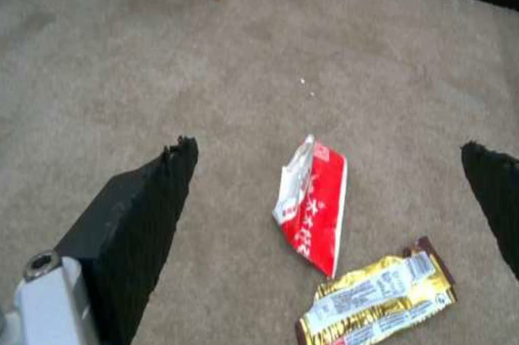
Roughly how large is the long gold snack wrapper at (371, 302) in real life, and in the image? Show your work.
Actual span: about 20.5 cm
Endpoints: (298, 338), (445, 268)
Span in the image = sqrt((445 - 298)^2 + (338 - 268)^2) = 163 px
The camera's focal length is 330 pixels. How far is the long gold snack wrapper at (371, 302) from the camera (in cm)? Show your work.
Distance from the camera = focal length * actual span / span in the image = 330 * 20.5 / 163 = 41.5 cm
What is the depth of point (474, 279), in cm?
44.7
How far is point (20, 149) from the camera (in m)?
0.489
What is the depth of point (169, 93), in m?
0.590
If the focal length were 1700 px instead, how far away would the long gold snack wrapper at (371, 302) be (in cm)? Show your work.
Distance from the camera = focal length * actual span / span in the image = 1700 * 20.5 / 163 = 213.8 cm
